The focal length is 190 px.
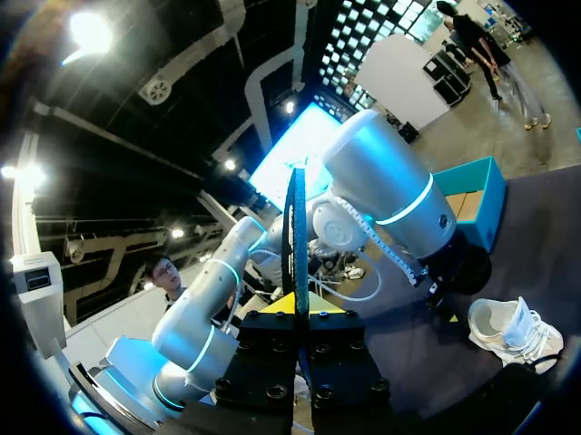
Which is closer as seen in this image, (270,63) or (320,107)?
(320,107)

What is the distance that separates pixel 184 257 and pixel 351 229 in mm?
7057

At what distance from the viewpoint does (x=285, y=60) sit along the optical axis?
4.31 m

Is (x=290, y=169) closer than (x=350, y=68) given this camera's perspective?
Yes

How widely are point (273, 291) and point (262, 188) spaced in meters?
3.02

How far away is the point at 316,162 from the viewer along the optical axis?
1.71 metres

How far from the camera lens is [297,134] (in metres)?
1.64

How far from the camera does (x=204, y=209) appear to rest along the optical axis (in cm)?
651.6

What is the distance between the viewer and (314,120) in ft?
5.16

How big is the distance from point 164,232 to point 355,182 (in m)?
7.10

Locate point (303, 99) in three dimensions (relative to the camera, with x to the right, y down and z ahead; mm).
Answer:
(20, -4566, 6000)

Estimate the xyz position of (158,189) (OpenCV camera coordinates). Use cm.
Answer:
(-415.8, -95.1, 429.2)

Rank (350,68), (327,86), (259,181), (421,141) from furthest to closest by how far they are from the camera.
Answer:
1. (327,86)
2. (350,68)
3. (421,141)
4. (259,181)

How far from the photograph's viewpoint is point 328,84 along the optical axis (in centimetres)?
556.7

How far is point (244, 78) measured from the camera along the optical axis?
407.5 cm

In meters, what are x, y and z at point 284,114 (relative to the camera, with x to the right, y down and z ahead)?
(-0.674, -3.946, 6.153)

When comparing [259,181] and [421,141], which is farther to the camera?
[421,141]

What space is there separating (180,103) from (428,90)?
6.49 metres

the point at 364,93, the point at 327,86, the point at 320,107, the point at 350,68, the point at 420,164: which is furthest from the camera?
the point at 327,86

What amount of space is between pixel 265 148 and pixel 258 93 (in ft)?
7.21

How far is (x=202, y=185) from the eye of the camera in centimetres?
591.0

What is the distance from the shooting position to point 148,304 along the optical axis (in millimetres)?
3404

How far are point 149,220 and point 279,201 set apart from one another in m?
5.28
